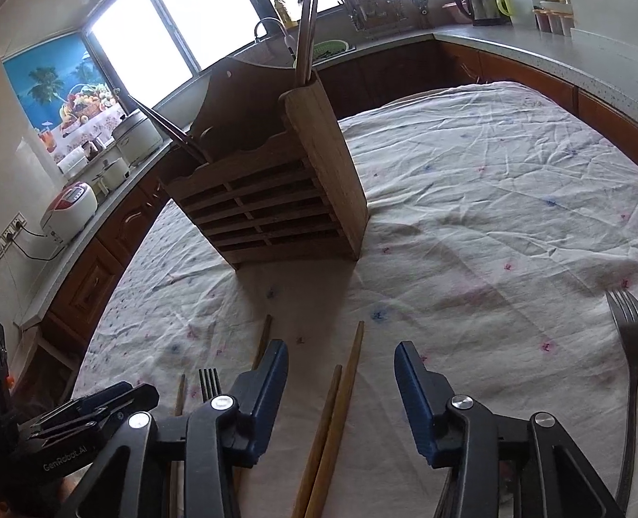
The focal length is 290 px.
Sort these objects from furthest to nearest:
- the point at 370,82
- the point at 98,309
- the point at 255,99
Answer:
1. the point at 370,82
2. the point at 98,309
3. the point at 255,99

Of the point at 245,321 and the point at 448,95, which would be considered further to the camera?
the point at 448,95

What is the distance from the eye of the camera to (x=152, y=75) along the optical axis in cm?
169.2

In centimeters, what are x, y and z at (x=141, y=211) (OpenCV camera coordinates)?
(-82.0, -22.5, 115.8)

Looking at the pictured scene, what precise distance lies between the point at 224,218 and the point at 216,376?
0.13 meters

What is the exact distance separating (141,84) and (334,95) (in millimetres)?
1771

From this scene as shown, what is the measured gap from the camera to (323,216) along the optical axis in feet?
0.69

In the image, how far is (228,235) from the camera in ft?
0.86

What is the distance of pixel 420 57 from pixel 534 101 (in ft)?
3.04

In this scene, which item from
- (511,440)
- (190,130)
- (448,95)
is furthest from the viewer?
(448,95)

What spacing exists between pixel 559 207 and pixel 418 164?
158 millimetres

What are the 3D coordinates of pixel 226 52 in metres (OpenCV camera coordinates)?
(-0.678, -1.466, 1.623)

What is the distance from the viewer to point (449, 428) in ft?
0.22

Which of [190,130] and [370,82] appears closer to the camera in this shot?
[190,130]

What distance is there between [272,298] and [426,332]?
13.0cm

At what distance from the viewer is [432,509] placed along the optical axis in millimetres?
94

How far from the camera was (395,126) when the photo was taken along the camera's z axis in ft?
1.26

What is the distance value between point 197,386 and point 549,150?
40.4 centimetres

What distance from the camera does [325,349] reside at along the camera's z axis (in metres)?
0.19

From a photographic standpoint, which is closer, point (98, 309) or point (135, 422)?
point (135, 422)

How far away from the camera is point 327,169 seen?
0.643 ft

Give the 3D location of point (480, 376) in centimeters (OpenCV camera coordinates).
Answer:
(8.7, 6.3, 13.1)

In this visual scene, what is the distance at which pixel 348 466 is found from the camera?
0.13 meters
